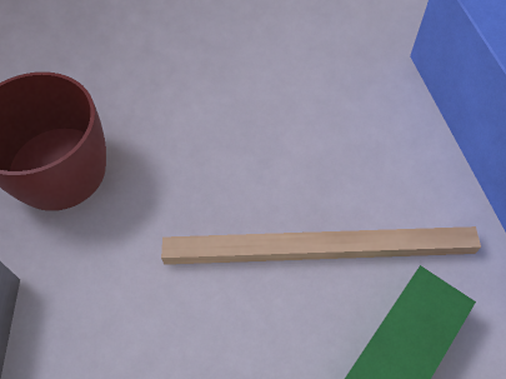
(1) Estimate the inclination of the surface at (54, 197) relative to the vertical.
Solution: approximately 8 deg
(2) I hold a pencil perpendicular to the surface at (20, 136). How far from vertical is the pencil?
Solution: approximately 77 deg
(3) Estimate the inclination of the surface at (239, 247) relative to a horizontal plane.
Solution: approximately 0 deg
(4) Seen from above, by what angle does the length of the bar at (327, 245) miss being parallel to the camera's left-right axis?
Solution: approximately 1 deg
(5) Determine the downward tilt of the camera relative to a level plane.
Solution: approximately 60 deg
